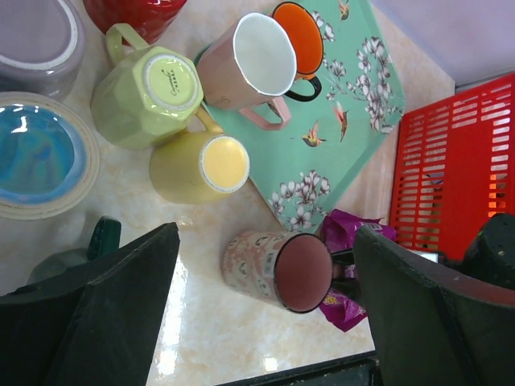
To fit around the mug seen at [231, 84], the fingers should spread 9.6 cm.
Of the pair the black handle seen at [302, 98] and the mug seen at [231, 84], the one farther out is the black handle.
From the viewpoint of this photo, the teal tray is 50.1 cm away.
